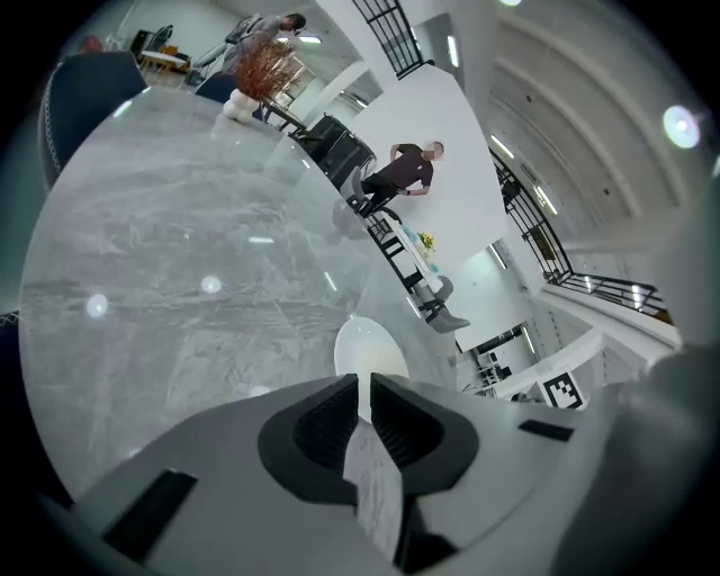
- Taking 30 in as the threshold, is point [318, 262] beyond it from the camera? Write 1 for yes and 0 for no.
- 0
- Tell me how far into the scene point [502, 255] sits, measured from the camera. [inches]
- Around 151.9 in.
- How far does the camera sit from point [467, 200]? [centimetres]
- 236.1 cm, roughly.
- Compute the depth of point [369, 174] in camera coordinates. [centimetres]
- It's roughly 287.0 cm from the lens.
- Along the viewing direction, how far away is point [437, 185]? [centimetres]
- It's roughly 246.4 cm from the lens.
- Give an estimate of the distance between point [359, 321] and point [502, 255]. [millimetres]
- That's roughly 5364 mm.
